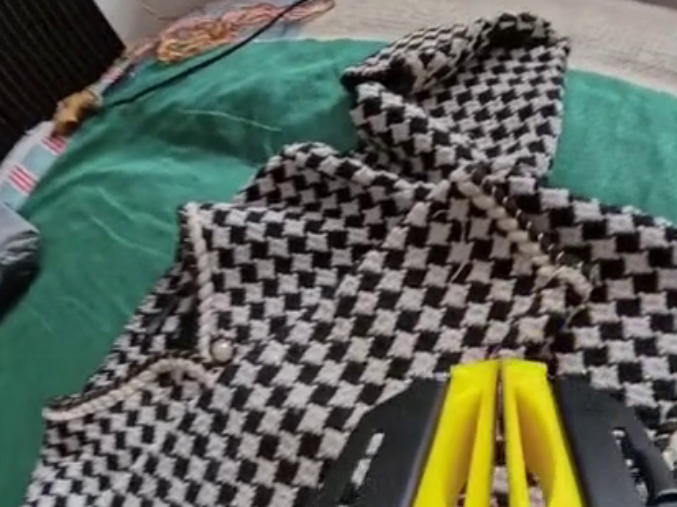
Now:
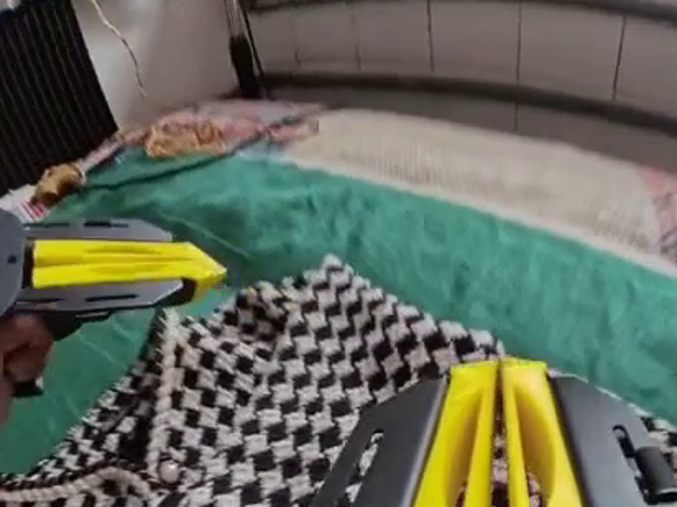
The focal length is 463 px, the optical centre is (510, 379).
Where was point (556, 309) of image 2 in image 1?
[603, 144]
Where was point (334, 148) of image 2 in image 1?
[353, 18]
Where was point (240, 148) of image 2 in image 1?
[256, 35]
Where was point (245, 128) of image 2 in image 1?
[258, 16]
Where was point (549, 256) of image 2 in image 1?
[592, 95]
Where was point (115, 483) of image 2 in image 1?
[169, 374]
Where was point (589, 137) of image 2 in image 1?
out of view
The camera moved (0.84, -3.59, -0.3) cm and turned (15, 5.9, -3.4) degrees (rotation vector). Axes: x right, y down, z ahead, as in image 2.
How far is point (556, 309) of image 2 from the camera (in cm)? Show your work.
In image 1: (603, 144)
Lens distortion: too large to triangulate
Depth by eye: about 46.9 cm
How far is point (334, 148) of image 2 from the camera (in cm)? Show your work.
In image 1: (353, 18)
Lens distortion: too large to triangulate
Depth by eye: about 73.6 cm
